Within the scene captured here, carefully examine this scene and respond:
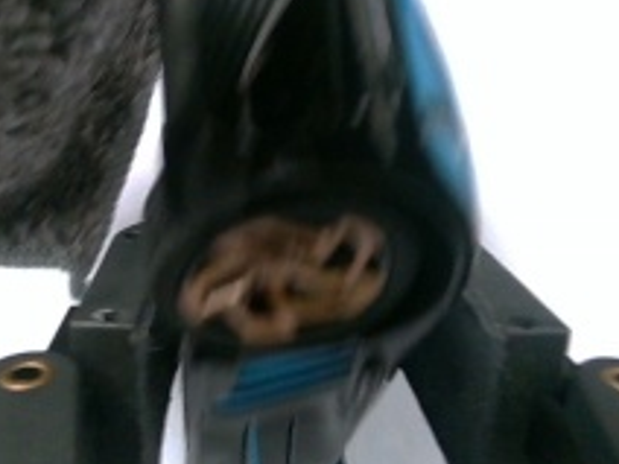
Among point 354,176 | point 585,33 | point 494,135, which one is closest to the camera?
point 354,176

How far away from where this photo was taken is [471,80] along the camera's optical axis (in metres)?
0.264

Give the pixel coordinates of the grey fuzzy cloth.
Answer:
[4, 62]

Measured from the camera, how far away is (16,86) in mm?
91

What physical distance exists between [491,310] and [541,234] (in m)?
0.149

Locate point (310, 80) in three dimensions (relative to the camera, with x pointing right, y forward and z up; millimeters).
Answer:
(0, 54, 13)

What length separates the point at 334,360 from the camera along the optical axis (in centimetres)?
7.4

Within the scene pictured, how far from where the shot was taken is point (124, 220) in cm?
20.7

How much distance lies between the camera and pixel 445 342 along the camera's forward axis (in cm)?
8.4

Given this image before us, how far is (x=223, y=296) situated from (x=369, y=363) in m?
0.022

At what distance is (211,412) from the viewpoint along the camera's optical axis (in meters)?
0.078

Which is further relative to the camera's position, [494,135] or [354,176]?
[494,135]

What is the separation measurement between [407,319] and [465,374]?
12 mm

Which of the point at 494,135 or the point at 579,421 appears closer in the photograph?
the point at 579,421

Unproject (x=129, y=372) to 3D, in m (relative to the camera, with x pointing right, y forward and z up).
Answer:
(-0.020, 0.068, -0.015)

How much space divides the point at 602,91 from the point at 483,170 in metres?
0.069

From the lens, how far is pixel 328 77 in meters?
0.055

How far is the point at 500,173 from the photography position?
232mm
